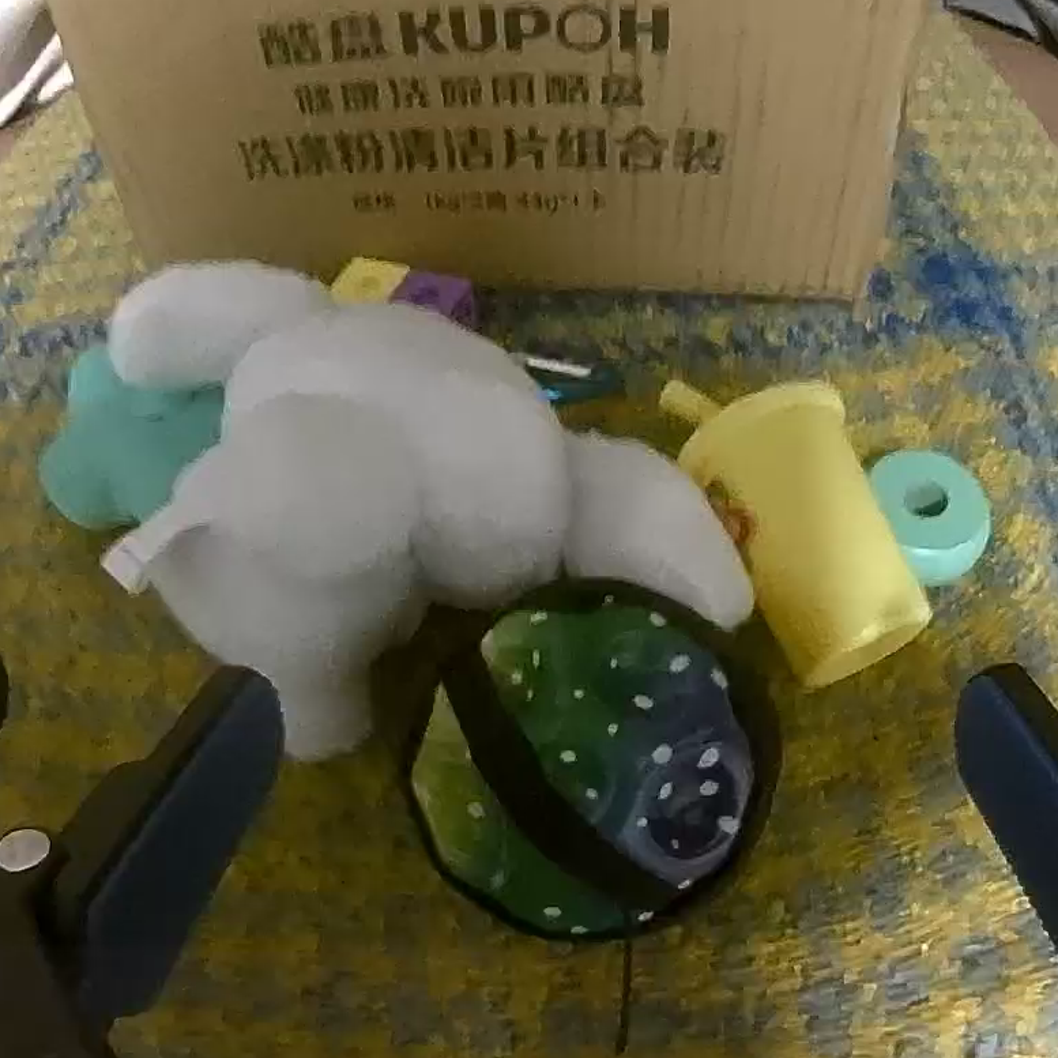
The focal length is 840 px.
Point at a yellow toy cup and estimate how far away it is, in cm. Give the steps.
Pixel: (840, 594)
Endpoints: (745, 396), (862, 669)
Size in pixels = sqrt((862 - 745)**2 + (669 - 396)**2) = 297 px
Real size ~ 6.0 cm
Depth = focal length * real size / size in pixels = 840 * 6.0 / 297 = 17.0 cm
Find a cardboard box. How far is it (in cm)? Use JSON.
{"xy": [575, 17], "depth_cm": 17.9}
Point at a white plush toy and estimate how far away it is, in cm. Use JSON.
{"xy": [386, 471], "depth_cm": 14.1}
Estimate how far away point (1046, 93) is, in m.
0.368
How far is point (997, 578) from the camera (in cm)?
18.4
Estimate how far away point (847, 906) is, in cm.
13.9
